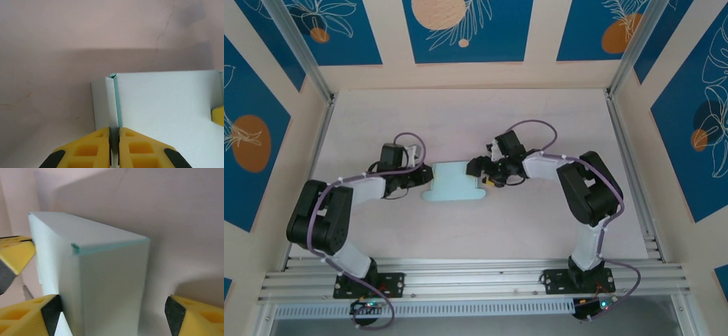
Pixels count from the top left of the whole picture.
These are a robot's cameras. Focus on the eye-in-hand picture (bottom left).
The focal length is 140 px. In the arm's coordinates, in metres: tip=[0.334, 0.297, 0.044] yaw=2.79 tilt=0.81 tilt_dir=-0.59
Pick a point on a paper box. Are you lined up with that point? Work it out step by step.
Paper box: pixel (105, 284)
Spot straight below the gripper: (113, 301)
Offset right in the image ≈ 0.008 m, after correcting for the viewing angle (in raw pixels, the point is left of the landing spot)
Offset up in the image ≈ 0.023 m
Image right, in the arm's axes = (cos(yaw), sin(yaw)) = (cos(2.79), sin(2.79)) = (-0.939, 0.344)
Image up, in the arm's axes = (-sin(yaw), cos(yaw)) = (-0.344, -0.939)
Move = offset right × image right + offset up × image up = 0.008 × (-0.939, 0.344) + 0.023 × (-0.344, -0.939) = (-0.015, -0.019) m
Target = tip + move = (0.334, 0.297) + (-0.015, -0.019) = (0.319, 0.278) m
Length of the move = √((-0.015)² + (-0.019)²) = 0.024 m
Lined up (within 0.02 m)? 0.024 ≥ 0.02, so no
